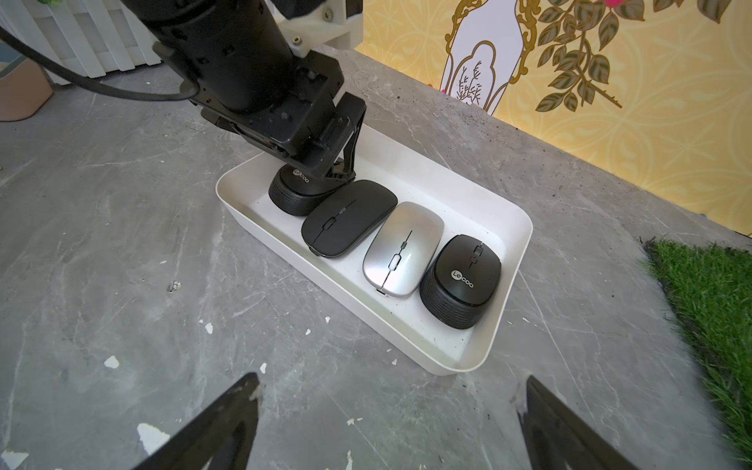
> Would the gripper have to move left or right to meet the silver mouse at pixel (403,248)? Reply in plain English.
Right, that's it.
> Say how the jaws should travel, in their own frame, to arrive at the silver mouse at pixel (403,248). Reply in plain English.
The hand-frame displacement from the fingertips to the silver mouse at pixel (403,248) is 2.1 cm right, 3.5 cm down and 15.9 cm forward.
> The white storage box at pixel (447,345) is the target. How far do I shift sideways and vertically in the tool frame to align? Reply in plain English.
The sideways and vertical offset from the gripper's axis to the white storage box at pixel (447,345) is 5.7 cm right and 9.0 cm down.
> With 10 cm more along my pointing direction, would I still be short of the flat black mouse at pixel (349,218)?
Yes.
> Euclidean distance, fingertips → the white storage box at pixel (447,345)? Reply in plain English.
That's about 14.7 cm.
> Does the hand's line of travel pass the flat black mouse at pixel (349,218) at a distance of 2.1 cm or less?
No.
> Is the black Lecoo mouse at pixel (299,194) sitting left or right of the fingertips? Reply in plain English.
For the black Lecoo mouse at pixel (299,194), it's left.
